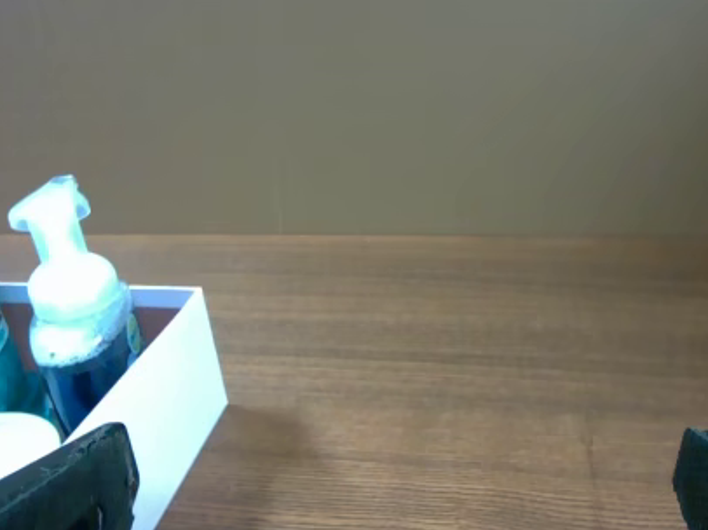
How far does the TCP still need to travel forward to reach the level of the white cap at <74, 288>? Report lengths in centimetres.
~18.4 centimetres
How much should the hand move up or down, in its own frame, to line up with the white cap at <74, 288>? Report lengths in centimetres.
Down by 7.1 centimetres
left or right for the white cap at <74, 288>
Left
